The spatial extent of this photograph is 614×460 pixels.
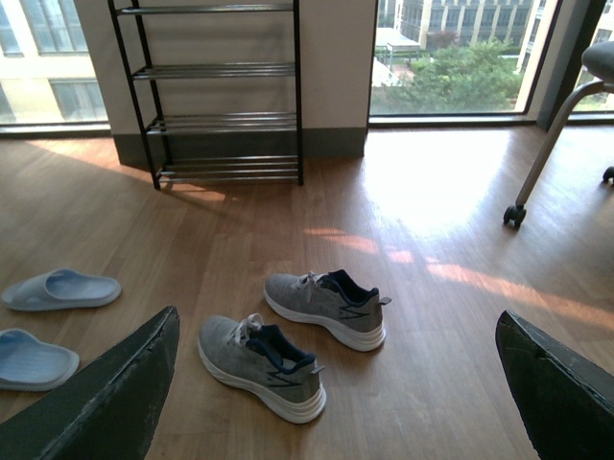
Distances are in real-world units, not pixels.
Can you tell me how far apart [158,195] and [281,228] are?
17.78 inches

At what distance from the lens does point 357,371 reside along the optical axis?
2.214 ft

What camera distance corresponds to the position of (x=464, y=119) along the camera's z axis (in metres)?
1.79

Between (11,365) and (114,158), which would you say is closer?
(11,365)

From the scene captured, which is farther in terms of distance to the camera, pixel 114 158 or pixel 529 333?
pixel 114 158

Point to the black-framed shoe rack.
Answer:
[220, 123]

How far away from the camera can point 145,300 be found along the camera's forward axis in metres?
0.82

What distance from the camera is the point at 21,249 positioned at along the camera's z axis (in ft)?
3.22

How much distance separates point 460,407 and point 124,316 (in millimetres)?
661

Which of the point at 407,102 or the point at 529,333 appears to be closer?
the point at 529,333

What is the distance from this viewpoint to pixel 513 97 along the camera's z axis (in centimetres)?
179.7

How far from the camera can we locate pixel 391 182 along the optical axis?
1.32 m

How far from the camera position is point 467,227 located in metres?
1.07

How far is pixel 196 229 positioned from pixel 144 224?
0.15m

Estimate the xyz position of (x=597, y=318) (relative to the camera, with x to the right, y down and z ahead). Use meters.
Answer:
(0.594, 0.172, 0.775)

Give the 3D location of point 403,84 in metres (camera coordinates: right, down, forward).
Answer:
(0.441, -0.689, 1.748)

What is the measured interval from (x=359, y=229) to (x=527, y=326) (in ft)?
3.21

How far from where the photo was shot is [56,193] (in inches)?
48.99
